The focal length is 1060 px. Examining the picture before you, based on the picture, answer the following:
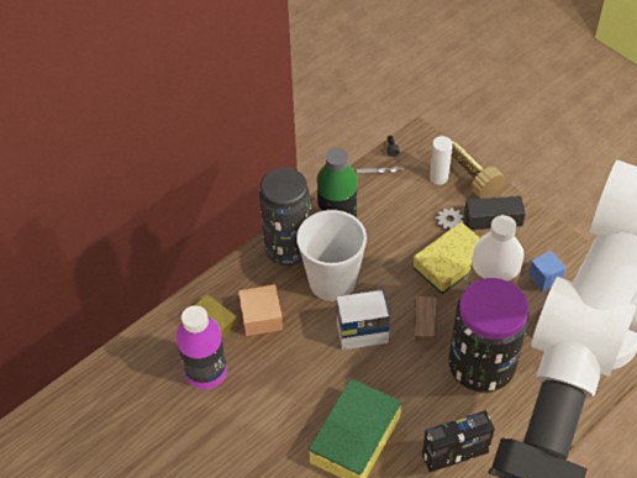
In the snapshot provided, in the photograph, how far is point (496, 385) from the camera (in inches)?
53.00

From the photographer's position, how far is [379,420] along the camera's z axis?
1296 millimetres

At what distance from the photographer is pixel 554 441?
1076 millimetres

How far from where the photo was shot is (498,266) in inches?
51.64

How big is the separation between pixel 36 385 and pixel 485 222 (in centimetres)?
90.6

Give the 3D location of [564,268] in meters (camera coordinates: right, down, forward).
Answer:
(0.337, 0.040, 1.439)

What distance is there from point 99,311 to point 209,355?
26.52 inches

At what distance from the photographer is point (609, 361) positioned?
109.1cm

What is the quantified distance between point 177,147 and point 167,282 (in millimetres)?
328

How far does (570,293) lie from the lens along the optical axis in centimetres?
111.0

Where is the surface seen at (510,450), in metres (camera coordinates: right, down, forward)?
(0.196, 0.216, 1.070)

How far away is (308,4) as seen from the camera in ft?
9.40

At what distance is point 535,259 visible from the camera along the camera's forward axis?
1447 millimetres

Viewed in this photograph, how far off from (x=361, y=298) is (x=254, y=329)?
15.1 cm

